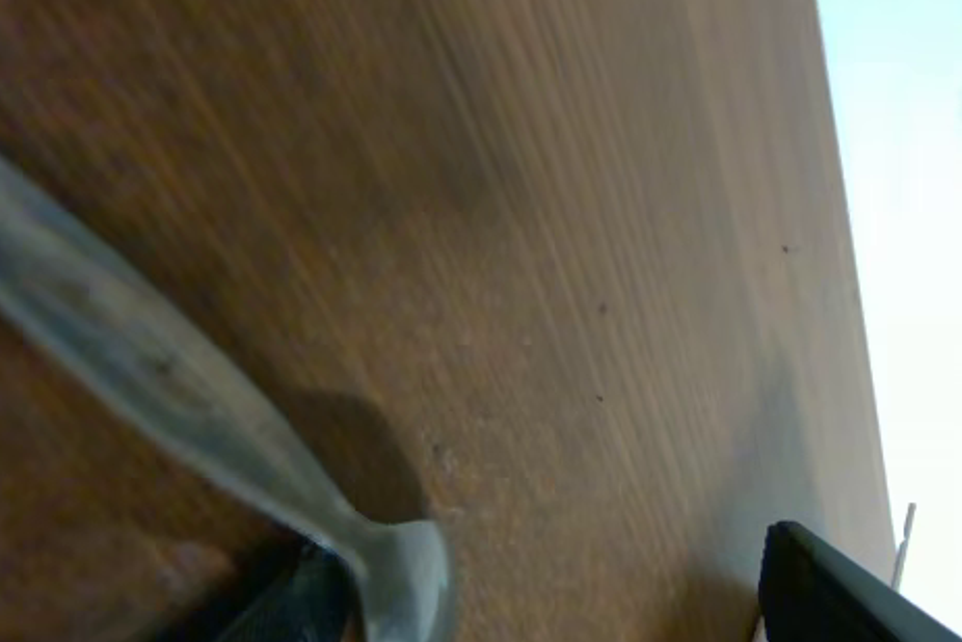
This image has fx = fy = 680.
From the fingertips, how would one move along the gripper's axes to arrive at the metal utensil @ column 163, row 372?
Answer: In the tool frame, the metal utensil @ column 163, row 372 is offset from the fingertips by 4.5 centimeters left, 3.2 centimeters up and 0.3 centimeters back.
